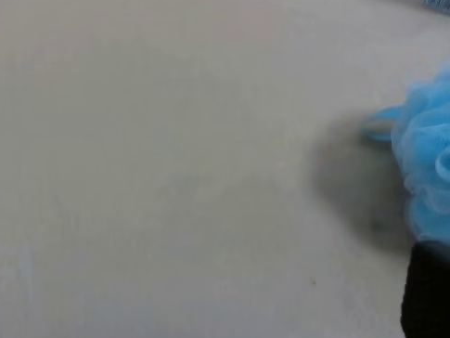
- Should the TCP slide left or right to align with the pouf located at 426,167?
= right
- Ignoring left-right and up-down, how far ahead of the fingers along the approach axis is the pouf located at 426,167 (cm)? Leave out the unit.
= 22
